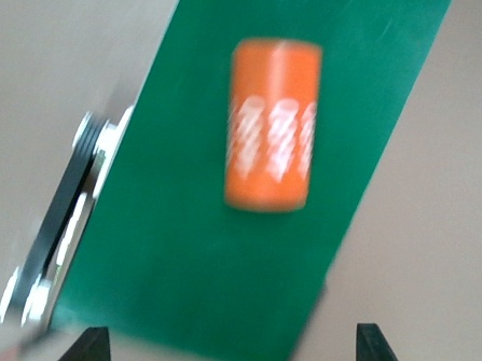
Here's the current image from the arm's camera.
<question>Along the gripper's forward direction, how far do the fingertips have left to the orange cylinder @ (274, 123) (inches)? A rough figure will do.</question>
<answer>That'd be 3in.</answer>
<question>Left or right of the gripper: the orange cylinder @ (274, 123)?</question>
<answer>Right, I think.</answer>
